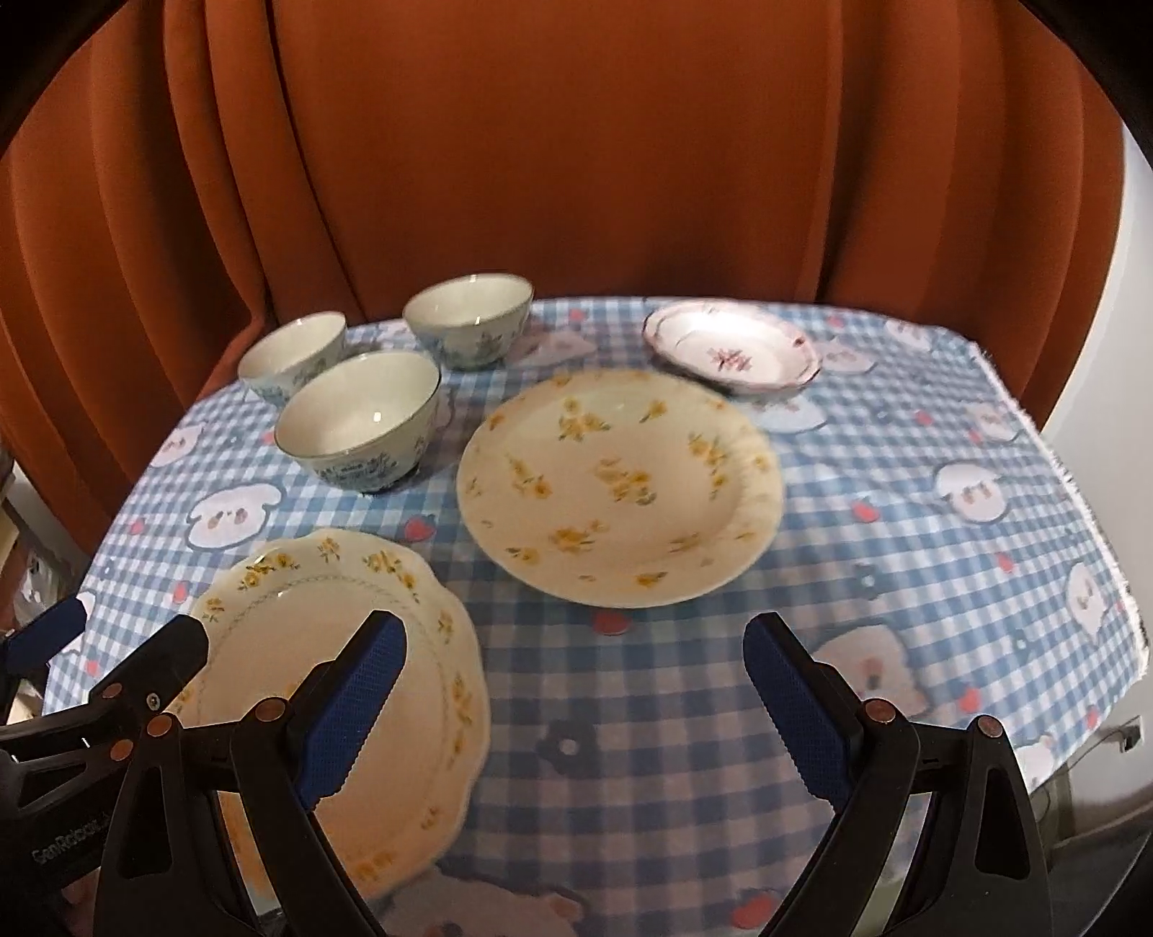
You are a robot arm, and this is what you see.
Q: Calculate the distance from the small pink-flowered plate at (732, 346) to the round yellow-flowered plate at (620, 483). Give it in millimeters. Leave out the unit.
A: 236
Q: Quick one: depth of the small pink-flowered plate at (732, 346) in millimeters? Leave out the unit.
A: 425
Q: Looking at this photo, is the round yellow-flowered plate at (620, 483) or the orange curtain at (541, 144) farther from where the picture was taken?
A: orange curtain
Q: 84 millimetres: is the round yellow-flowered plate at (620, 483) wider than that? Yes or no?
A: Yes
